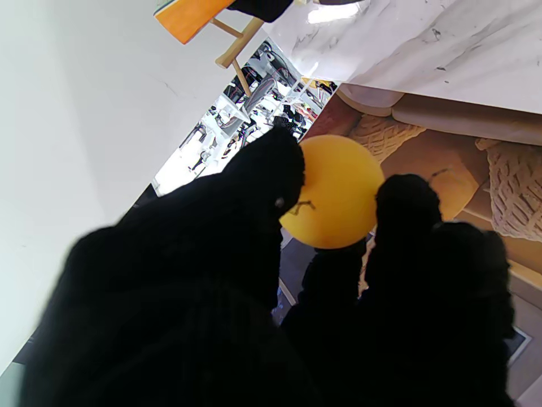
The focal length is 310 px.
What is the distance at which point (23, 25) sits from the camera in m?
0.726

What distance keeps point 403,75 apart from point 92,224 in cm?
104.6

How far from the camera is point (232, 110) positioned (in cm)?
293.7

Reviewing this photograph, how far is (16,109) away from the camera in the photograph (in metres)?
0.794

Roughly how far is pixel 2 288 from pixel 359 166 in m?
1.250

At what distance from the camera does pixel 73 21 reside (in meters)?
0.779

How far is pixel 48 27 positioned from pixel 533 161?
1.050 metres

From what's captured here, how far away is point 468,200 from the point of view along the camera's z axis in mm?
502

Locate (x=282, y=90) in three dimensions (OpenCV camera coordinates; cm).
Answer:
(13.8, -126.7, 347.8)

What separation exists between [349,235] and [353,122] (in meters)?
0.847

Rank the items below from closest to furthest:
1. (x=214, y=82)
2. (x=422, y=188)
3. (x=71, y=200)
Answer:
1. (x=422, y=188)
2. (x=71, y=200)
3. (x=214, y=82)

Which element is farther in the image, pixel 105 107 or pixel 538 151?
pixel 105 107

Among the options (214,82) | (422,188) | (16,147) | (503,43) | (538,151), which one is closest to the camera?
(422,188)

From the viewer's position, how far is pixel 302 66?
804mm

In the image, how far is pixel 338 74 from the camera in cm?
70.5

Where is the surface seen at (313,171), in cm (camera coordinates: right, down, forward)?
(1.6, -1.2, 11.2)

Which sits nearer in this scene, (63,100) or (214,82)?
(63,100)

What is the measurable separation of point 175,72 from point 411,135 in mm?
745

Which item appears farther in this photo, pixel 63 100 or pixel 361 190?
pixel 63 100

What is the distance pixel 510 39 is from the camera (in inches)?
13.38

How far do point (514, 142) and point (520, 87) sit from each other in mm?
157

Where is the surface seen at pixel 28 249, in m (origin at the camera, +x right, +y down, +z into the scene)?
(-0.746, 0.140, 0.973)

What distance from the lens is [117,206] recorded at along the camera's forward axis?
1102mm
